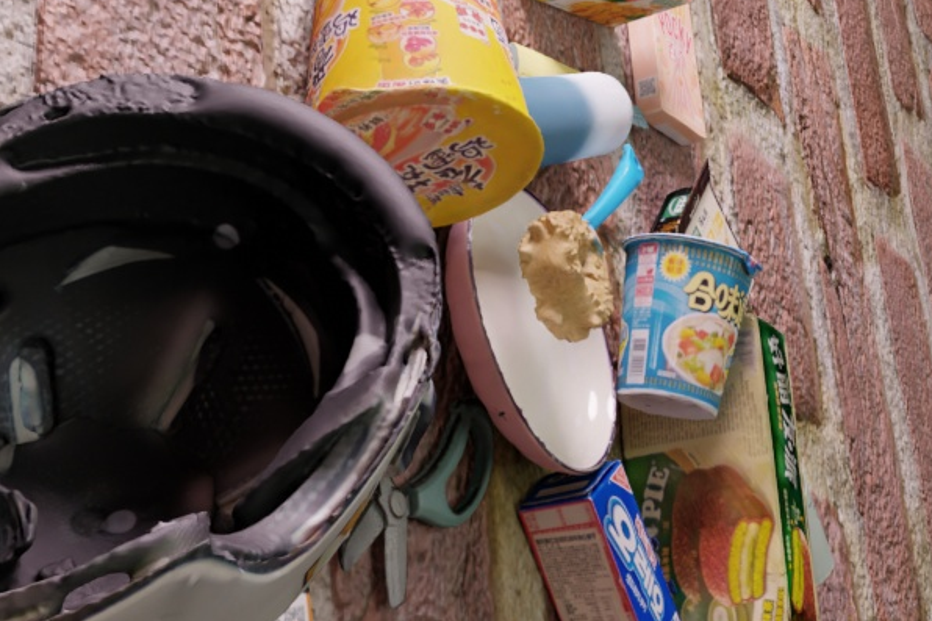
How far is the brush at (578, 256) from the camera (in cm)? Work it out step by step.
Opposite edges: (626, 143), (581, 341)
Actual span across the view ≈ 13.6 cm
Apparent span = √((626 - 581)² + (341 - 143)²) = 203 px
Focal length ≈ 1430 px
Distance from the camera = focal length × actual span / apparent span = 1430 × 13.6 / 203 = 95.8 cm
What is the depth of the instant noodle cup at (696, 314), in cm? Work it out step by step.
Opposite edges: (686, 234), (686, 419)
Actual span across the view ≈ 12.7 cm
Apparent span = 419 - 234 = 185 px
Distance from the camera = focal length × actual span / apparent span = 1430 × 12.7 / 185 = 98.2 cm
